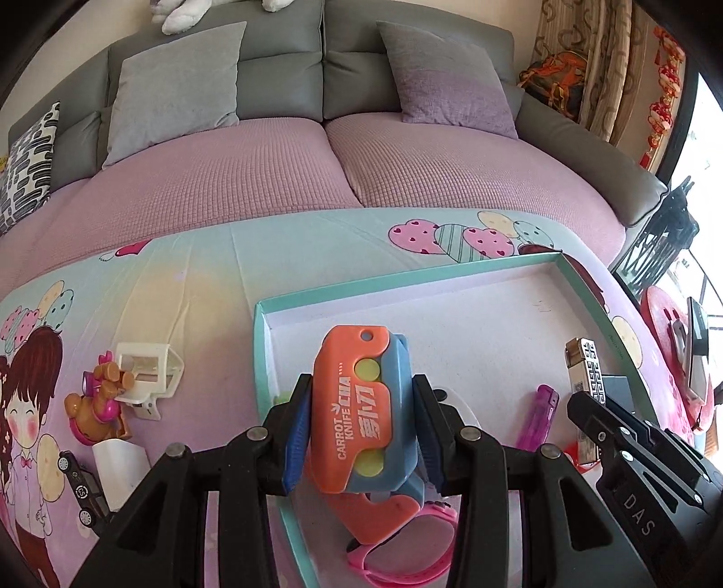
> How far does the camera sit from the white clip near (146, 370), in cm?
14 centimeters
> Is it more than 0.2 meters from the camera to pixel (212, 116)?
yes
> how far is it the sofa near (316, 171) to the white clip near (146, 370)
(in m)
0.36 meters
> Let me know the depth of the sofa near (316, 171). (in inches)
15 inches
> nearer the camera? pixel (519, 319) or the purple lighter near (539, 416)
the purple lighter near (539, 416)
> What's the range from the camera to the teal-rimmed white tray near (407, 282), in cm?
20 centimeters
